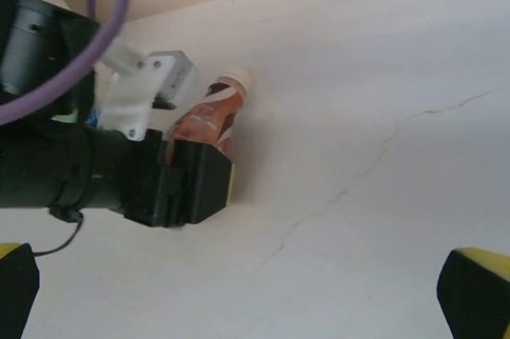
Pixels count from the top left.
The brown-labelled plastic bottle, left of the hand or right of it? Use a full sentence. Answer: To center on the brown-labelled plastic bottle, the arm must translate left.
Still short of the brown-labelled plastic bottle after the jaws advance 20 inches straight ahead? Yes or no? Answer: No.
